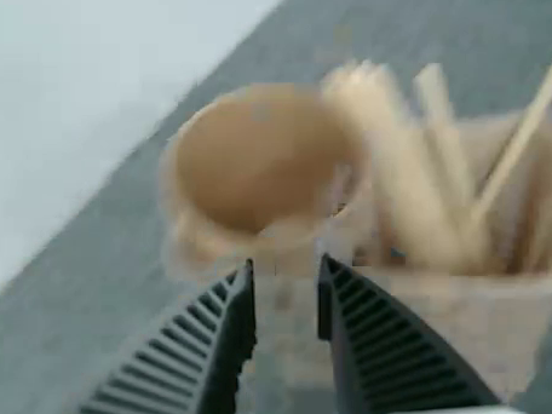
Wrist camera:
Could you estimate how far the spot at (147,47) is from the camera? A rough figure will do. roughly 19 in
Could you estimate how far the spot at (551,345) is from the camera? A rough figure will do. roughly 13 in
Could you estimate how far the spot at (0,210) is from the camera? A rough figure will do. roughly 17 in
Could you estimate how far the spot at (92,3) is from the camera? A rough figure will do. roughly 17 in
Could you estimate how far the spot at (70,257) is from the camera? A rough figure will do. roughly 19 in
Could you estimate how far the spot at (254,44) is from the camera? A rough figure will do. roughly 24 in
